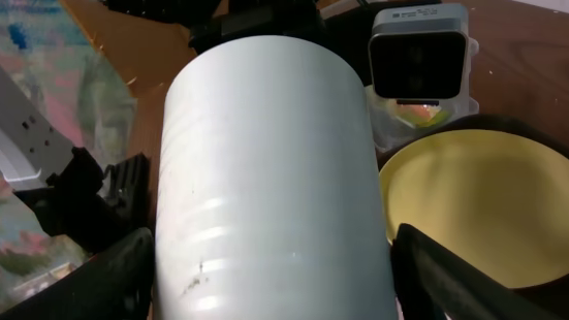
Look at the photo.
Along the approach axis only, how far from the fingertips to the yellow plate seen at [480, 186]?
8.6 inches.
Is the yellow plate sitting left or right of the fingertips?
Right.
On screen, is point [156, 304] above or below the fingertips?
Below.
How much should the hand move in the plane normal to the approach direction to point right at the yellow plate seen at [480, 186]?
8.6 inches right; 4.8 inches down.
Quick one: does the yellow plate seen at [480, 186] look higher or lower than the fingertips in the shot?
Higher.
